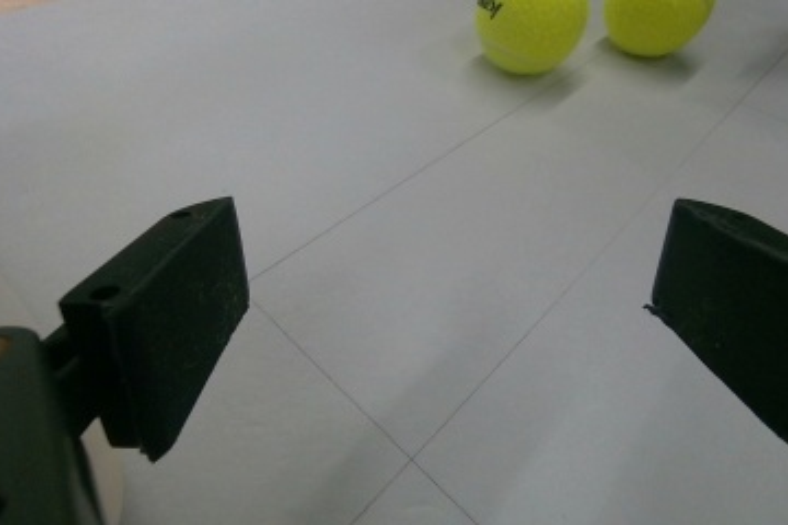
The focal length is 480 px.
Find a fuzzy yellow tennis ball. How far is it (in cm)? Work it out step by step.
Location: (530, 29)
Endpoints: (480, 37), (581, 37)
Size in pixels = 581 − 480 = 101 px
True size ≈ 5.8 cm
Depth = focal length × true size ÷ size in pixels = 480 × 5.8 ÷ 101 = 27.6 cm
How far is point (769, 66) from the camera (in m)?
0.336
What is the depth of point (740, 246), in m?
0.075
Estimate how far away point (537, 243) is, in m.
0.209
